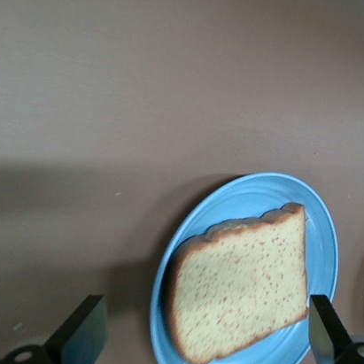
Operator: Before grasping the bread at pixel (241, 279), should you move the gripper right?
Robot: Yes.
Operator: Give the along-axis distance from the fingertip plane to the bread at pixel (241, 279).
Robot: 0.120 m.
